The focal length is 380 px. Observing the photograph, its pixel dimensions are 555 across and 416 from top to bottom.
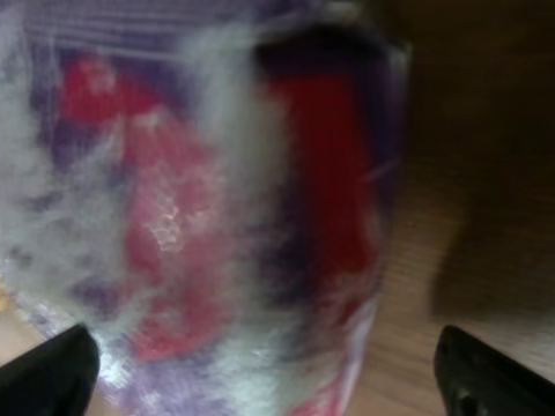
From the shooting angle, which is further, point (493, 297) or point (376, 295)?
point (376, 295)

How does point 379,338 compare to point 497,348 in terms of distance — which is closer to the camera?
point 497,348

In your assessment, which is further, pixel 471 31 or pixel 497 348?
pixel 497 348

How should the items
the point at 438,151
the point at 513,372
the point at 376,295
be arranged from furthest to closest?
the point at 376,295 → the point at 438,151 → the point at 513,372

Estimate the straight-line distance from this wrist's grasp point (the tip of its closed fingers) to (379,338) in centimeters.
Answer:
4.6

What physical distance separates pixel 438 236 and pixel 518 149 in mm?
28

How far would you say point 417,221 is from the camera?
99 mm

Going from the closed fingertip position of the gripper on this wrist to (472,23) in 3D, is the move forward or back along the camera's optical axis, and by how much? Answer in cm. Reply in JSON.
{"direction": "back", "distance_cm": 1.8}

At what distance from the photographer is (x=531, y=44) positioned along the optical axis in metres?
0.073

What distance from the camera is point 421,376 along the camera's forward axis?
0.119 meters

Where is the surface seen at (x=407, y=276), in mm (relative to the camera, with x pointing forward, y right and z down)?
(108, 37, 20)

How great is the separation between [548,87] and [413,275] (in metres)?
0.056

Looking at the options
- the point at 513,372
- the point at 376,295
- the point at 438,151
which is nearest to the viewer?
the point at 513,372

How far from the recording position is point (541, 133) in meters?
0.078

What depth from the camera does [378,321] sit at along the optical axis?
12.0 cm

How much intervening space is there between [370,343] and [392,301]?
2.1cm

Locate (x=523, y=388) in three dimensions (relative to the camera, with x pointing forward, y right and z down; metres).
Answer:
(0.065, 0.042, 0.031)

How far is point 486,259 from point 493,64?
1.80 inches

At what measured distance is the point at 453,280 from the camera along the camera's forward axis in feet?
0.330

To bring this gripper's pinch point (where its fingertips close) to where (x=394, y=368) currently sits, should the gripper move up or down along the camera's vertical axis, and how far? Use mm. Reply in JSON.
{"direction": "down", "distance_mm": 18}

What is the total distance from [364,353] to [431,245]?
1.91 inches

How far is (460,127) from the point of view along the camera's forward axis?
0.280ft

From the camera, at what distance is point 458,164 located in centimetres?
8.9

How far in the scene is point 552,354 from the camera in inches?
3.71

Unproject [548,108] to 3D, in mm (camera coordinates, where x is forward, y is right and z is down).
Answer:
(76, 54, -20)

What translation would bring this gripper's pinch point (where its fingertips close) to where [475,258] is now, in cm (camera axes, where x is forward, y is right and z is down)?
(0.0, 5.3, -2.2)
